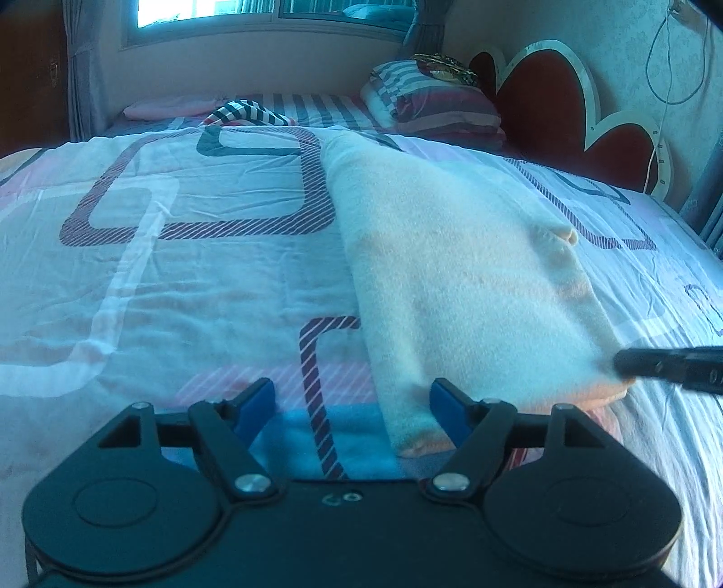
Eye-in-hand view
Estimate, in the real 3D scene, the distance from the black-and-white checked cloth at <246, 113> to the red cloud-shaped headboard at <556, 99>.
approx. 121.1 centimeters
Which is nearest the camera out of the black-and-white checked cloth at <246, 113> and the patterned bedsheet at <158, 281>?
the patterned bedsheet
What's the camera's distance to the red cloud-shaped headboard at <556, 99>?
approx. 100.6 centimeters
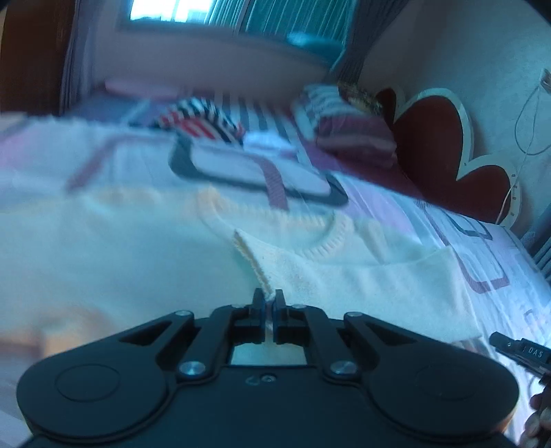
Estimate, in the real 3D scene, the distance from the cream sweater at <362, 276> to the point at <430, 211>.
approx. 33.9 centimeters
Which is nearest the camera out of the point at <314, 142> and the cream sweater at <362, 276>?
the cream sweater at <362, 276>
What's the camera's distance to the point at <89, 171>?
approx. 23.4 centimeters
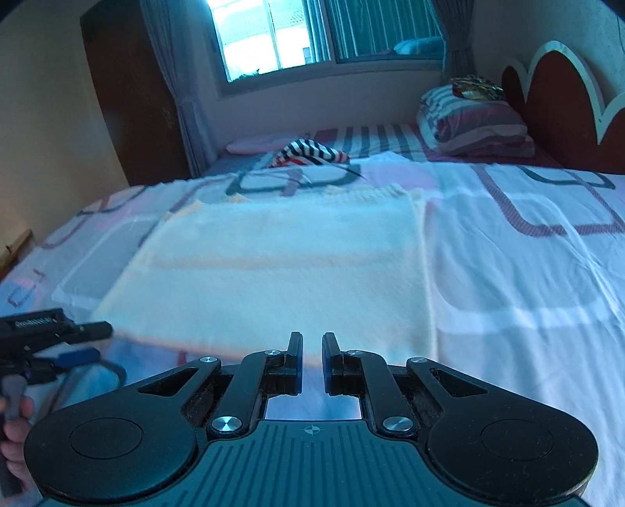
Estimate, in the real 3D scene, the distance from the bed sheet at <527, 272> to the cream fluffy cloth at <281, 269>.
approx. 25.4 centimeters
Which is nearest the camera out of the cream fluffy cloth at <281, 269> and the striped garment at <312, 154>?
the cream fluffy cloth
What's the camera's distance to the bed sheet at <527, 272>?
approx. 23.0 centimeters
